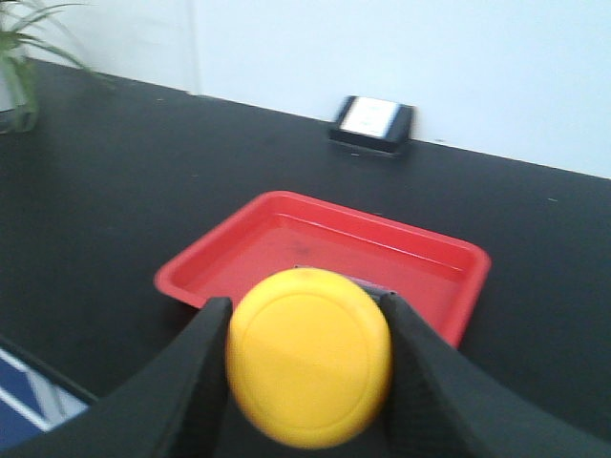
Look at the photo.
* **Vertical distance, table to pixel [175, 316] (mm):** 0
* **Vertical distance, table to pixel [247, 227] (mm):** 16
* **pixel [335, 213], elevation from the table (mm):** 28
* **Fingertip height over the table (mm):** 291
